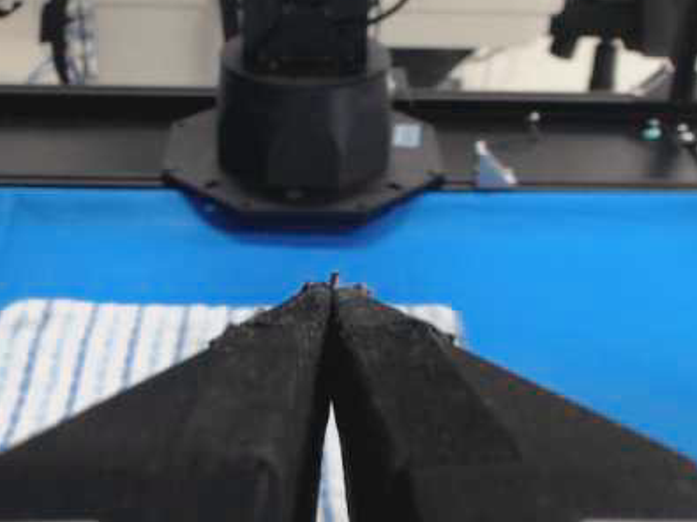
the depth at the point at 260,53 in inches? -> roughly 29.5 inches
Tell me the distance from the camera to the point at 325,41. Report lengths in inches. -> roughly 29.3 inches
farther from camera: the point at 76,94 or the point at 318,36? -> the point at 76,94
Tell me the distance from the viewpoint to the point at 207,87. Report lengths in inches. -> roughly 36.9 inches
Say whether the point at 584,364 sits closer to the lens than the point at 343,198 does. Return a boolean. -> true
